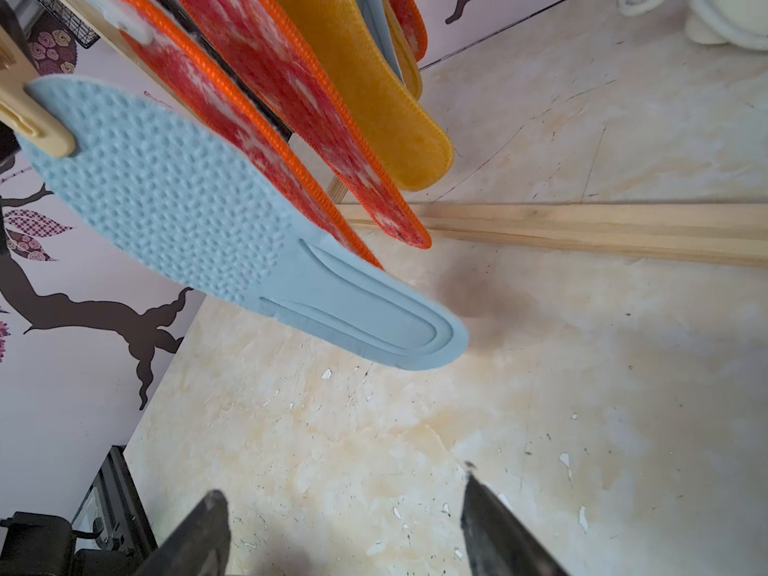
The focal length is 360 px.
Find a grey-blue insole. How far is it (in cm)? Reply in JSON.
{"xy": [154, 181], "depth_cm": 12.9}
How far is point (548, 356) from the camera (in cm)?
23.4
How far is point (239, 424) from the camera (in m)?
0.441
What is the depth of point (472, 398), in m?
0.256
